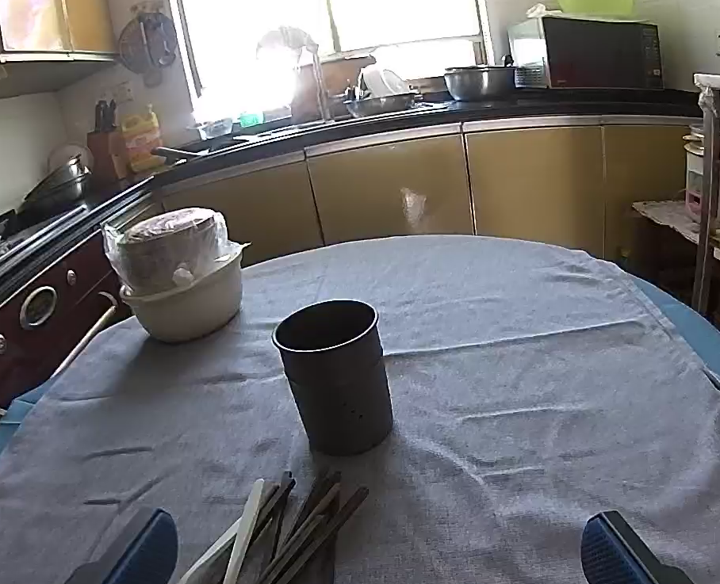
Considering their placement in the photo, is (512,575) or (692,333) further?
(692,333)

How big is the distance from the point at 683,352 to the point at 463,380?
228 mm

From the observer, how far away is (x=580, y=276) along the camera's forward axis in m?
0.589

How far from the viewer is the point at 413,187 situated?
1311mm

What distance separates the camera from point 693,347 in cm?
40.8

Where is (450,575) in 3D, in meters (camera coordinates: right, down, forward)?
(0.055, 0.170, 0.255)

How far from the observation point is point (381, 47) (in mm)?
1721

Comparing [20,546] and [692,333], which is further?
[692,333]

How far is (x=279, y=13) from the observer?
1663mm

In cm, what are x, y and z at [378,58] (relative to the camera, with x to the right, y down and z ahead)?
(6.5, -91.9, 174.7)

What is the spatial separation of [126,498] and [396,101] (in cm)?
135.9

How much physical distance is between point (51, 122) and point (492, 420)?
195.2 centimetres

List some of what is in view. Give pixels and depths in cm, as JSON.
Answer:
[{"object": "dark cylindrical utensil holder", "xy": [334, 375], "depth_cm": 34.6}]

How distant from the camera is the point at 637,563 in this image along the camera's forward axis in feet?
0.245

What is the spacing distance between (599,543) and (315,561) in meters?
0.244

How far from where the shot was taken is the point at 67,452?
1.451 ft

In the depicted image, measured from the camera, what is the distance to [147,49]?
1.591m

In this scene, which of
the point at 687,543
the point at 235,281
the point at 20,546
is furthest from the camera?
the point at 235,281
